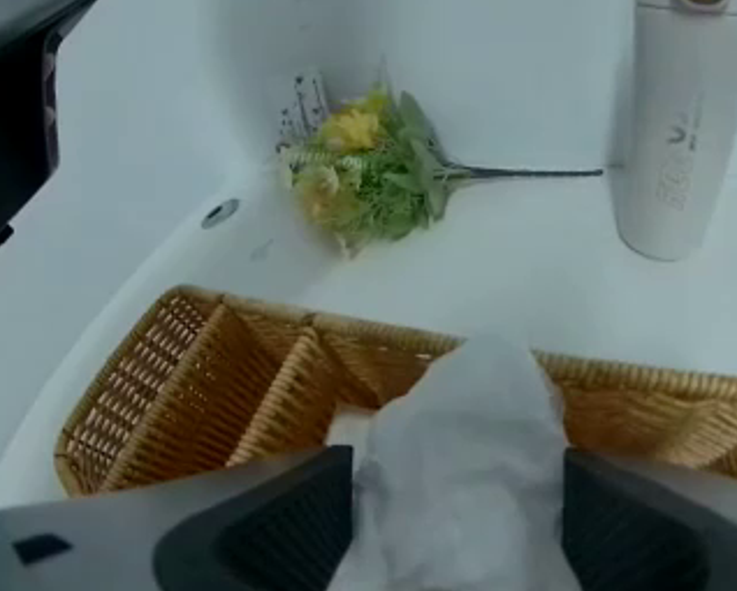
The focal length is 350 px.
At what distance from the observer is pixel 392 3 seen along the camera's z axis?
0.837ft

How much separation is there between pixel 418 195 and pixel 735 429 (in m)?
0.271

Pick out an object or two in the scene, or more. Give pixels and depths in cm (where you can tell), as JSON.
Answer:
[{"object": "wicker basket", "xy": [163, 367], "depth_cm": 22.0}, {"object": "white flask", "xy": [682, 96], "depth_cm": 10.7}, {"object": "crumpled white tissue", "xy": [464, 385]}]

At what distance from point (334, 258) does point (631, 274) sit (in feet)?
0.815

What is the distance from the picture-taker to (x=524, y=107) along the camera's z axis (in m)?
0.263

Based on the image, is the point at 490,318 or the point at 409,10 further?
the point at 409,10

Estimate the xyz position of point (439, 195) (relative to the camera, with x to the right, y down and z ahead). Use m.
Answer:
(0.061, -0.090, 0.300)

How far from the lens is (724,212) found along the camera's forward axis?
178 mm

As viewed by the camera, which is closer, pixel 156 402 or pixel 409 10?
pixel 156 402

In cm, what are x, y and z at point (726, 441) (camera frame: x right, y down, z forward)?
(11.4, 5.2, 7.3)

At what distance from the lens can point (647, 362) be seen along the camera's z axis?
0.153 meters

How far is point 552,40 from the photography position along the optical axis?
20.9cm

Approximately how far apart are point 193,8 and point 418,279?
447 millimetres

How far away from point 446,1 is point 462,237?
0.667ft

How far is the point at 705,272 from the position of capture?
0.162 meters

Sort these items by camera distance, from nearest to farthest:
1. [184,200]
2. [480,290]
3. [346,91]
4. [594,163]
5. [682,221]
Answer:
[682,221] → [480,290] → [594,163] → [346,91] → [184,200]

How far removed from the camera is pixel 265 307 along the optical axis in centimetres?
16.8

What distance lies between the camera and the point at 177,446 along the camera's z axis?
0.544ft
